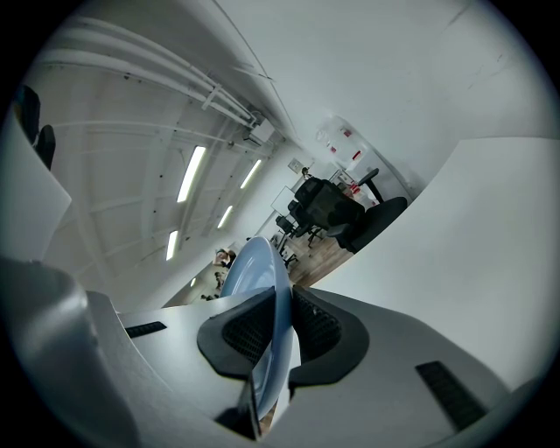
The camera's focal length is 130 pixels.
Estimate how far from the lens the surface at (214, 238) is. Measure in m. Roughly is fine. 5.2 m
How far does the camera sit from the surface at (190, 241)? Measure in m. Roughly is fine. 4.6 m
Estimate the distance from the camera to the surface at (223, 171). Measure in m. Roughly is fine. 3.8 m
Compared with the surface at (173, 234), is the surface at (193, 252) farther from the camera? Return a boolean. True
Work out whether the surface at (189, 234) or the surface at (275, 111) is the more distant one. The surface at (189, 234)
